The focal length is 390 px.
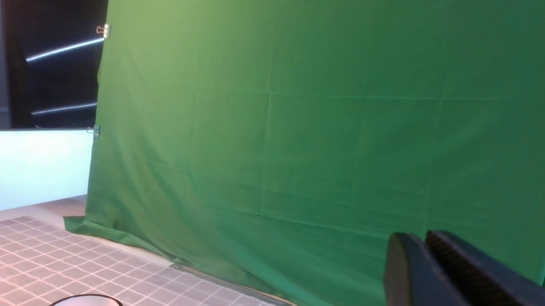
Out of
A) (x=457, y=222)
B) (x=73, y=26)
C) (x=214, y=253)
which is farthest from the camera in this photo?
(x=73, y=26)

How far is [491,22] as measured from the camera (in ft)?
2.08

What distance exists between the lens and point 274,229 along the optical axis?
81.2cm

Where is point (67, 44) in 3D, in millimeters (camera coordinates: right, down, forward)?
(-616, -336, 1123)

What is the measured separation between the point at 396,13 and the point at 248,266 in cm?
58.2

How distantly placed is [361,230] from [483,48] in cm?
37.8

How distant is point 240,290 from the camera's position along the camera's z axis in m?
0.82

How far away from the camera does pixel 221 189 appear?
0.86 meters

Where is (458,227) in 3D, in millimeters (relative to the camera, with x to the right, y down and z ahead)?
(306, 116, 666)

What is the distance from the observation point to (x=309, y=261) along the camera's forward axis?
0.78m

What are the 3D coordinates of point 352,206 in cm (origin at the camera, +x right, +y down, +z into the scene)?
(13.8, 8.9, 74.0)

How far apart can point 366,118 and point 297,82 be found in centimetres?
15.9

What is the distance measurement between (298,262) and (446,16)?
534 millimetres

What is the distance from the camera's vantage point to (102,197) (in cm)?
101.8

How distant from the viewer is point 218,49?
0.86 metres

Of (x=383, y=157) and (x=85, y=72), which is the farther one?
(x=85, y=72)

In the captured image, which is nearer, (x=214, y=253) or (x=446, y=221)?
(x=446, y=221)

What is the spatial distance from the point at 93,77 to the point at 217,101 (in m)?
0.47

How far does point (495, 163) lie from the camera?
2.094 ft

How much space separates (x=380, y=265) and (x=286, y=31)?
0.50 m

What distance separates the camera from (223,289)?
0.81m

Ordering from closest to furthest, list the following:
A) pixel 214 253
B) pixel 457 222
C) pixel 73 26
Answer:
pixel 457 222, pixel 214 253, pixel 73 26

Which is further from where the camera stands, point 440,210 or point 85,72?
point 85,72
